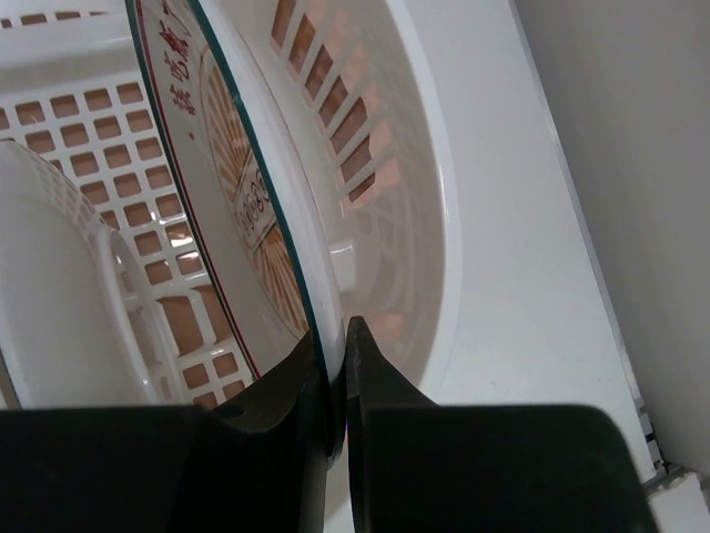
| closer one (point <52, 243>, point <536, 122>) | Point <52, 243> |
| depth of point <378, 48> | 9 inches |
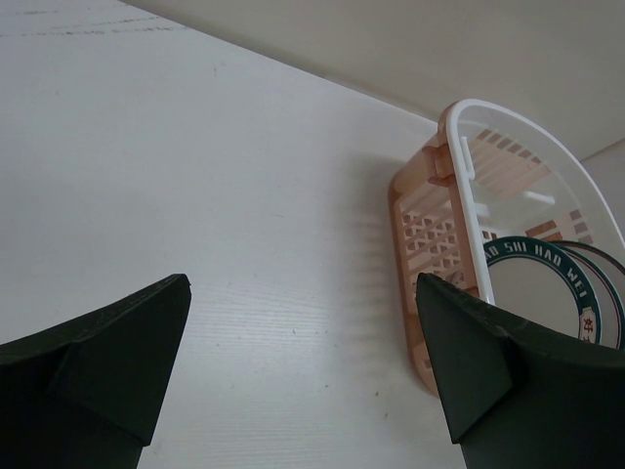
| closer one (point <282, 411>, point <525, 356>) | Point <525, 356> |
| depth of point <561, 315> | 16 inches |
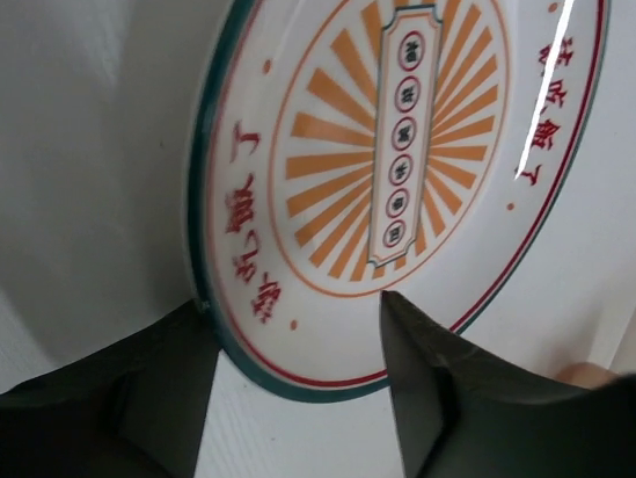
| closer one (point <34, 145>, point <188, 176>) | Point <34, 145> |
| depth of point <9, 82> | 4 inches |
